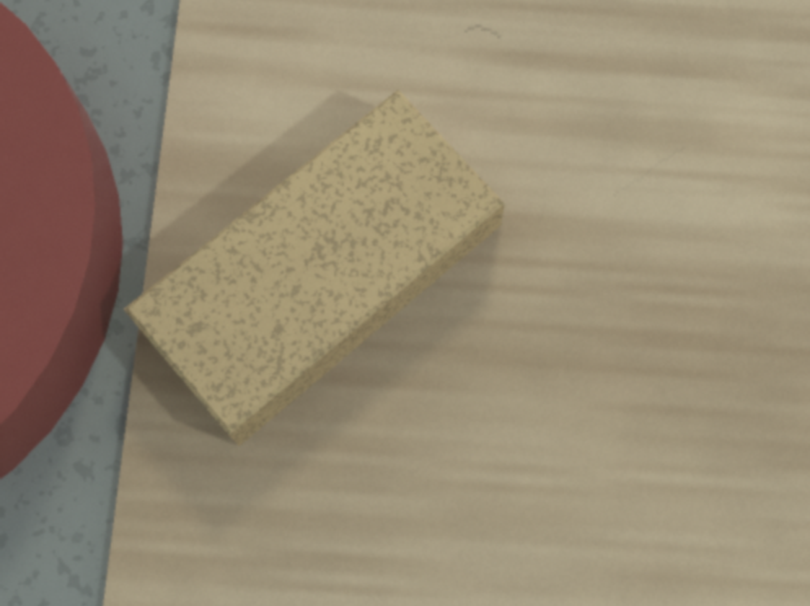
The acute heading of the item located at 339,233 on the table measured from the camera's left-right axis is 41°.
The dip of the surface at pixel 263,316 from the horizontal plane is 0°.
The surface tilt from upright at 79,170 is 90°.
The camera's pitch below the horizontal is 76°.
